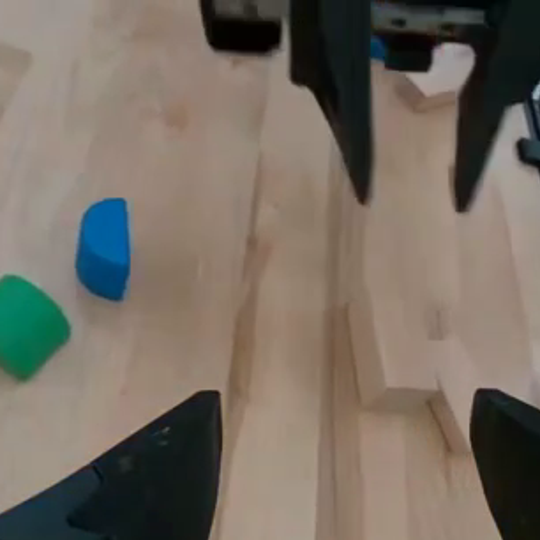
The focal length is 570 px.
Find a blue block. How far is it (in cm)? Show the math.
Location: (103, 235)
Edge pixels: (103, 200), (103, 297)
Span in the image = 297 - 200 = 97 px
Physical span ~ 4.3 cm
Distance = focal length * physical span / span in the image = 570 * 4.3 / 97 = 25.3 cm
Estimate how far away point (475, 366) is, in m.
0.330
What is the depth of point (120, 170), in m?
0.307
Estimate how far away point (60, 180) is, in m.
0.290
